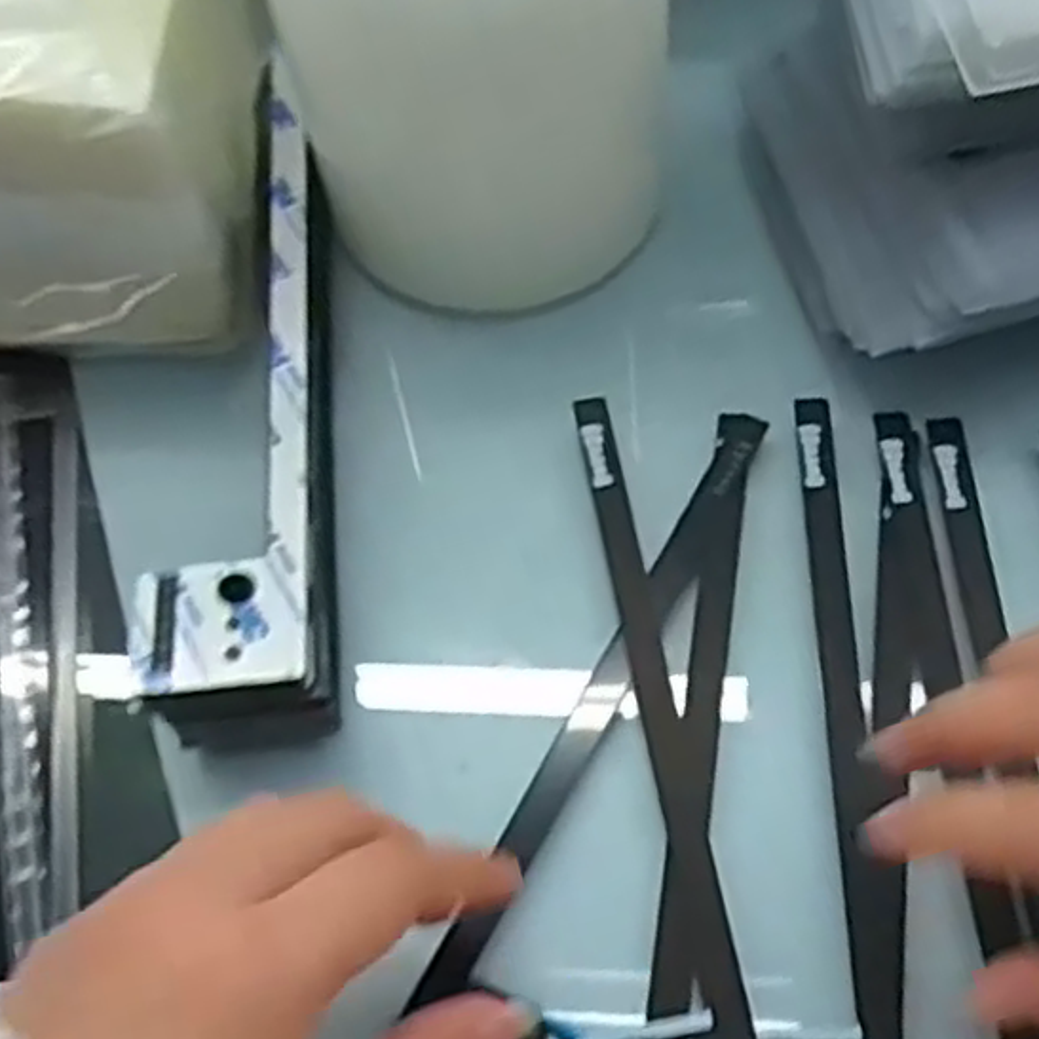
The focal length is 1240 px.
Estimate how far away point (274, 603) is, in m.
0.348
